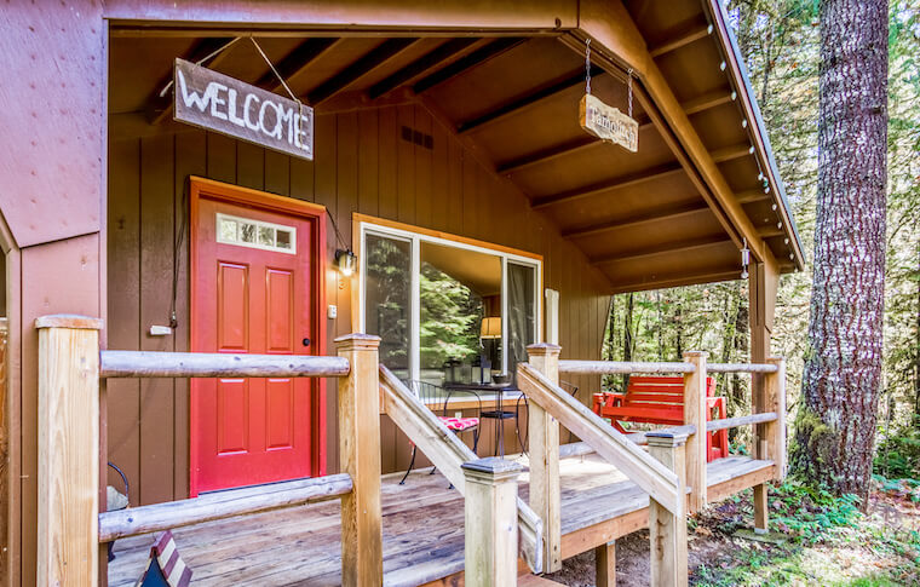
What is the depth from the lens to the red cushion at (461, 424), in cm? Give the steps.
Edges: (440, 421), (479, 422)
Real span across the view: about 27.2 cm
Span in pixels = sqrt((479 - 440)^2 + (422 - 421)^2) = 39 px
Focal length: about 580 px
Depth = focal length * real span / span in pixels = 580 * 27.2 / 39 = 404.5 cm
